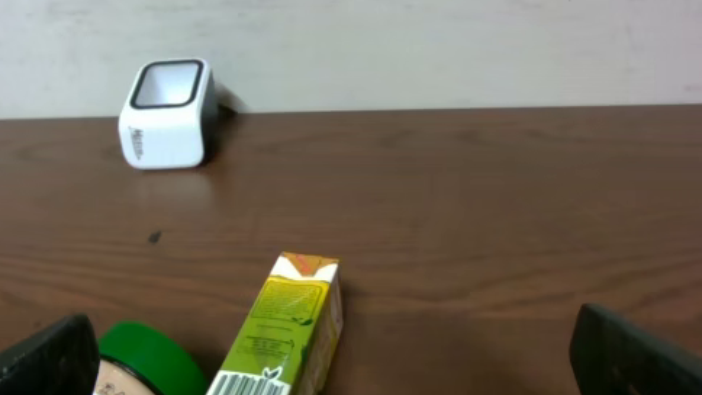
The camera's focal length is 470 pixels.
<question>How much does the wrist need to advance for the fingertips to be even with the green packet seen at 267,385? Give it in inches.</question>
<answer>It's 3.1 inches.</answer>
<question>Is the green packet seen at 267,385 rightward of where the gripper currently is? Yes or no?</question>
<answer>no</answer>
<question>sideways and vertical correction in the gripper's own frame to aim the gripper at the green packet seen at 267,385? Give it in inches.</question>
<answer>Move 1.0 inches left and 3.9 inches down.</answer>
